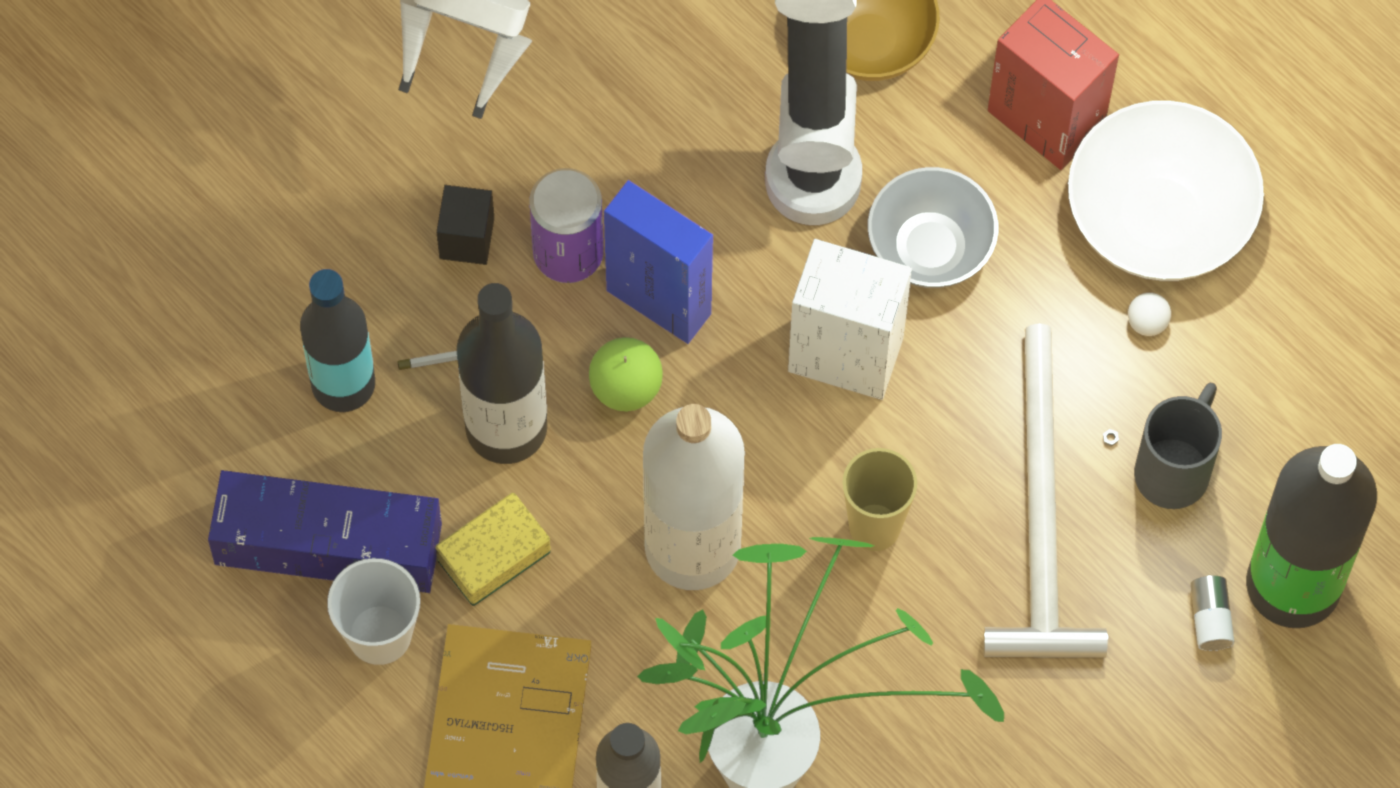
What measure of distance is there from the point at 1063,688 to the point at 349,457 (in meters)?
0.687

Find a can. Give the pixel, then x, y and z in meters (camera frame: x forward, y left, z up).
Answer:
(566, 225), at (4.310, 0.121, 0.153)

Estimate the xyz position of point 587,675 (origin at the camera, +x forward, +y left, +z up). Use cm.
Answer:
(427.8, 10.2, -25.4)

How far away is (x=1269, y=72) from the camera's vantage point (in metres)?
4.505

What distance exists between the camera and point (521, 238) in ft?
14.560

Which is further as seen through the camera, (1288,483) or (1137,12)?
(1137,12)

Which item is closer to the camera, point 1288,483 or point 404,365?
point 1288,483

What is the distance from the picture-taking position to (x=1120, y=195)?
4.452 metres

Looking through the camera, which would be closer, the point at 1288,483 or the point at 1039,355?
the point at 1288,483

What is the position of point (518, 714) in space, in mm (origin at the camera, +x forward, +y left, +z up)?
(4252, 163, -288)

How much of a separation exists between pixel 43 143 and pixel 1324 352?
3.997 ft

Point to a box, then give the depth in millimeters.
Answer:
(658,262), 4268 millimeters

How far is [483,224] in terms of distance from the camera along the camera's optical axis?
4373 mm

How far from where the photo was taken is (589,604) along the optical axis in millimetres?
4304

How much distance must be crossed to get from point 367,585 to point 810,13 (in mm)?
669

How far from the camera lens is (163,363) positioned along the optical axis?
172.82 inches

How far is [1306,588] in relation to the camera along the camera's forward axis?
419.7cm

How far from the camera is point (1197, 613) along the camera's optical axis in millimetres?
4278

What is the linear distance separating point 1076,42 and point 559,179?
1.609ft
